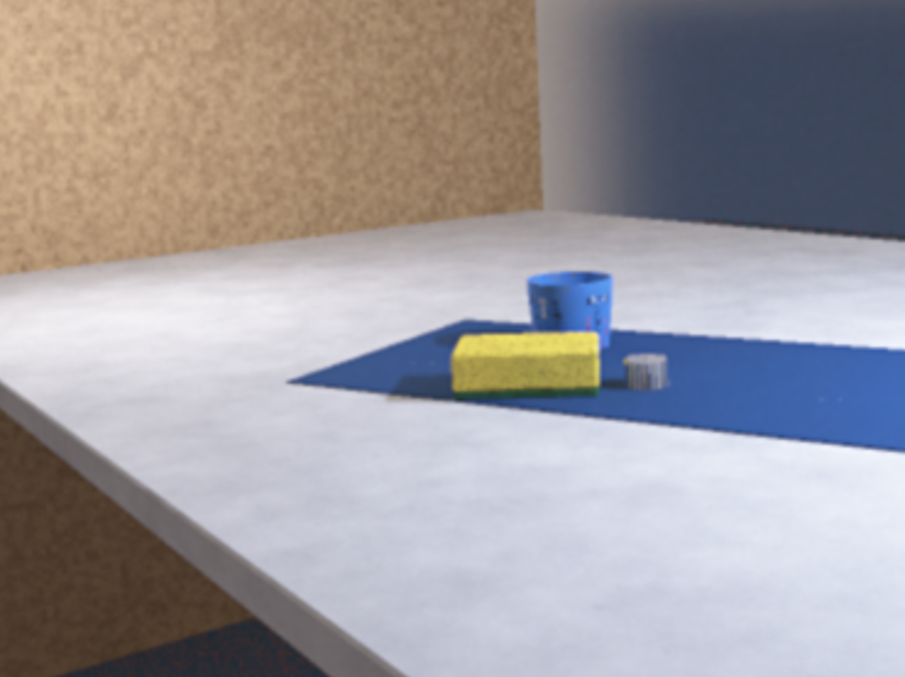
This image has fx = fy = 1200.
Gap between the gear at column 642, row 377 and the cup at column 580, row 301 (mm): 106
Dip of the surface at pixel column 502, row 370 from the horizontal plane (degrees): 89
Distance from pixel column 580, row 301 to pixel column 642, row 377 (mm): 137
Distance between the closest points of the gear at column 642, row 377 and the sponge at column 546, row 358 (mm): 19
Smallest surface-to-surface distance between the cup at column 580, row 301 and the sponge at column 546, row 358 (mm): 72
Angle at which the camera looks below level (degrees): 12
